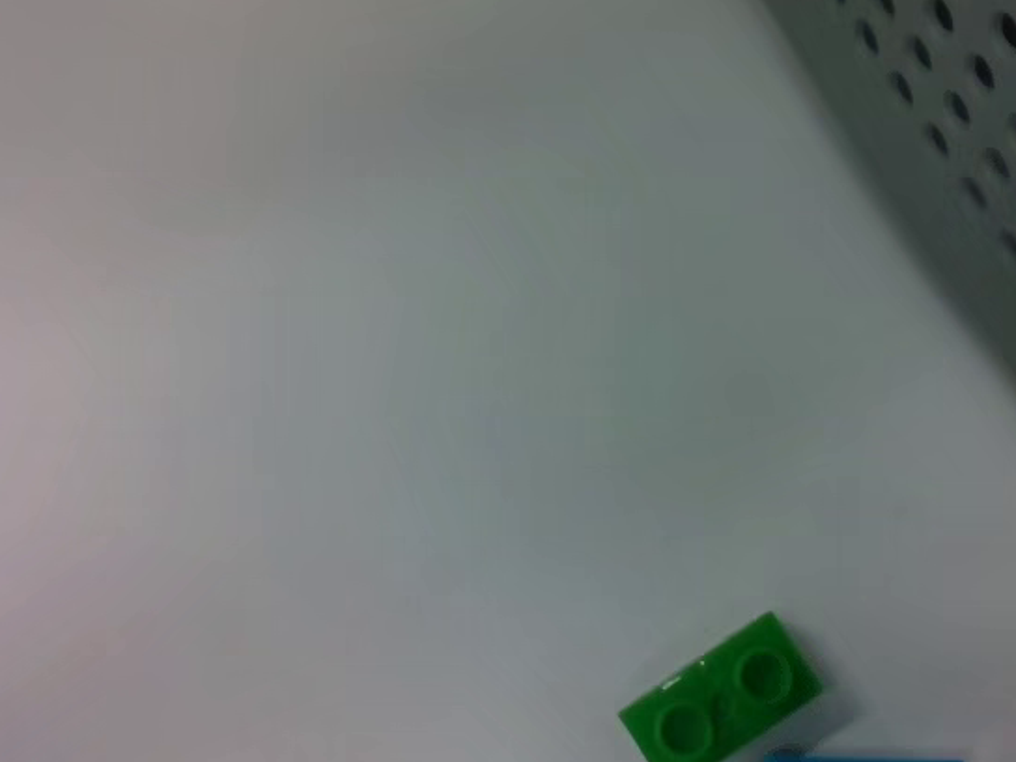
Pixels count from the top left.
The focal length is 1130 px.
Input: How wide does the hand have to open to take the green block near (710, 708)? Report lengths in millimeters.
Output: 16mm
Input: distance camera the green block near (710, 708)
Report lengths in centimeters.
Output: 19.4cm
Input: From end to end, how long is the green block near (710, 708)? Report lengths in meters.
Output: 0.032m
